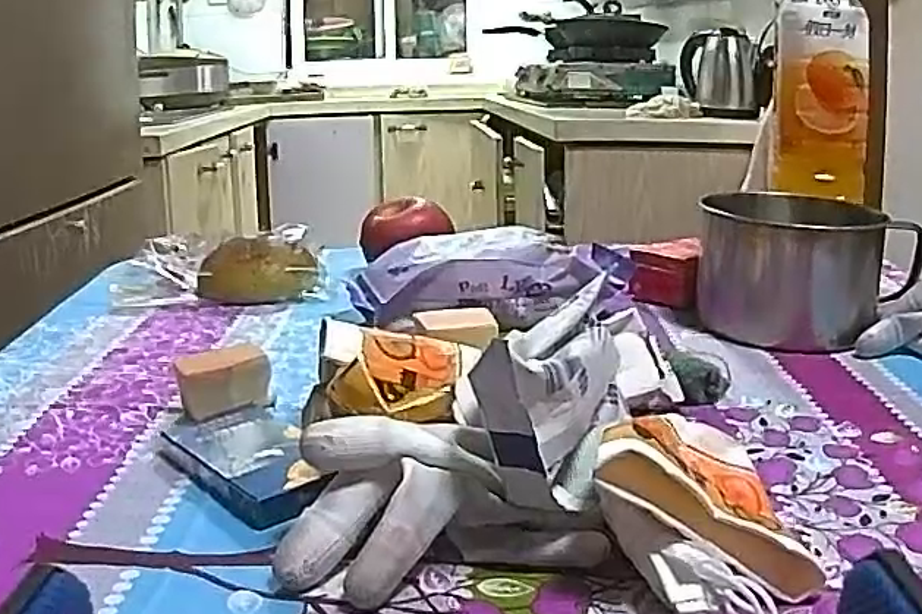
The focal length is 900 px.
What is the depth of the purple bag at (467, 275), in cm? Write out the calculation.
Physical size ≈ 18.0 cm
Endpoints: (353, 274), (598, 277)
Size in pixels = √((598 - 353)² + (277 - 274)²) = 245 px
Depth = focal length × physical size / size in pixels = 900 × 18.0 / 245 = 66.1 cm
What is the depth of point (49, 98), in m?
1.035
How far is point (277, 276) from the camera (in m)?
0.724
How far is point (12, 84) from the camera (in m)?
0.941
